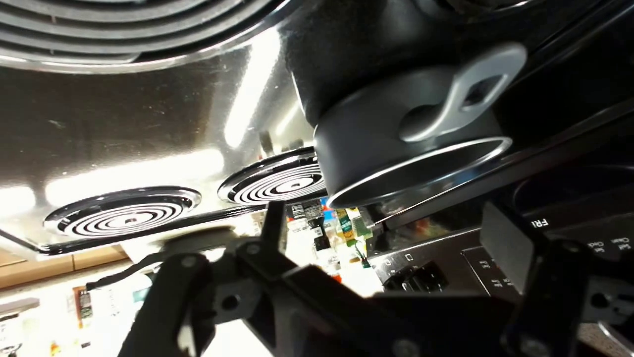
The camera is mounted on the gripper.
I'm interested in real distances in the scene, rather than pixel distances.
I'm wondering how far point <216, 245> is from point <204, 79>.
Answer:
about 84.3 centimetres
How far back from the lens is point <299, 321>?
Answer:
about 9.6 centimetres
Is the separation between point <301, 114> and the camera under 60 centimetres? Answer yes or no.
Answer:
yes
